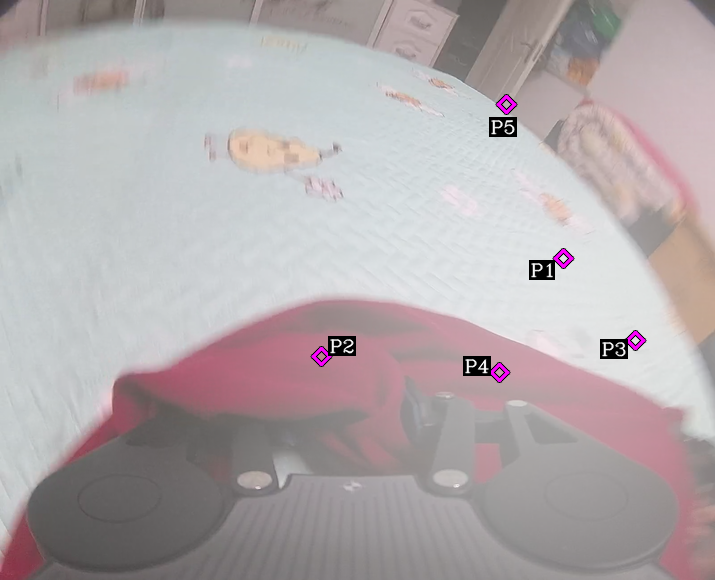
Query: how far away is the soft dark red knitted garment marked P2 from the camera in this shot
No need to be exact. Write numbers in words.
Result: thirteen centimetres
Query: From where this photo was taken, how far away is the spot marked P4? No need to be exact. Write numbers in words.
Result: seventeen centimetres
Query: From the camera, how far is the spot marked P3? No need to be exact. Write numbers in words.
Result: thirty-three centimetres
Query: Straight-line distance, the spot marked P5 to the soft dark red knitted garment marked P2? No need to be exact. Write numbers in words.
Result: two hundred forty-eight centimetres
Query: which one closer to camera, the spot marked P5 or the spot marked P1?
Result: the spot marked P1
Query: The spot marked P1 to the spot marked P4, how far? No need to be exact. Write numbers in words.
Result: thirty centimetres
